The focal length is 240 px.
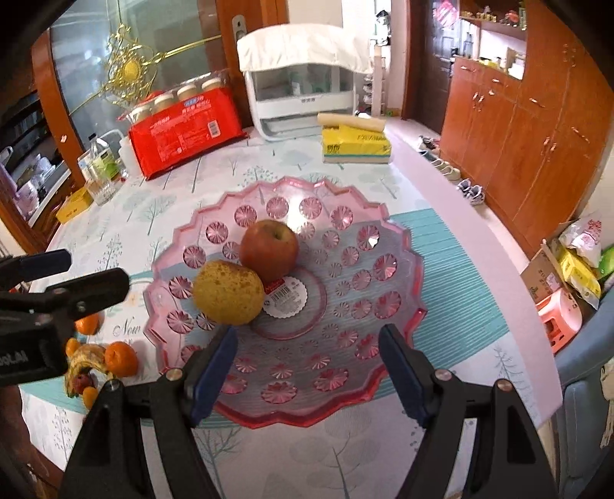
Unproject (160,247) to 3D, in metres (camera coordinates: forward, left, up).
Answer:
(0.337, 0.245, 0.028)

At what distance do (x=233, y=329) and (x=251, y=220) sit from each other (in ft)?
0.692

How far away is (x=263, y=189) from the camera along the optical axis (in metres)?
0.295

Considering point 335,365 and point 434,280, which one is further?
point 434,280

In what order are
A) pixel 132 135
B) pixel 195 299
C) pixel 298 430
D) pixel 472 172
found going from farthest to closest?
pixel 472 172
pixel 132 135
pixel 195 299
pixel 298 430

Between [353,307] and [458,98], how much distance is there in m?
2.127

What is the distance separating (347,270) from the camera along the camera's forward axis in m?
0.264

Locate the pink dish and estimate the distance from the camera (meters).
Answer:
(383, 238), 0.241 meters

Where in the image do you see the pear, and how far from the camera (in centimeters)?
(228, 291), 20.2 centimeters

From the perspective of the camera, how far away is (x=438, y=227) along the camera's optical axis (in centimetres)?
31.9

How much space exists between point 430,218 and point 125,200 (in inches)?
26.96

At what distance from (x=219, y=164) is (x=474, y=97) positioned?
192.9 centimetres

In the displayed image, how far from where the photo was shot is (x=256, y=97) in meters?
0.417

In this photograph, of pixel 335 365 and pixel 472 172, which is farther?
pixel 472 172

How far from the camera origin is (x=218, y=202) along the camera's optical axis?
283 millimetres

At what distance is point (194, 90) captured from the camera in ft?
1.408

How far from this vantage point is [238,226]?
292 millimetres

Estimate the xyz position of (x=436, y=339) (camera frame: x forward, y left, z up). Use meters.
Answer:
(0.221, -0.142, -0.083)

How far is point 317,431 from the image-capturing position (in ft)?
0.589
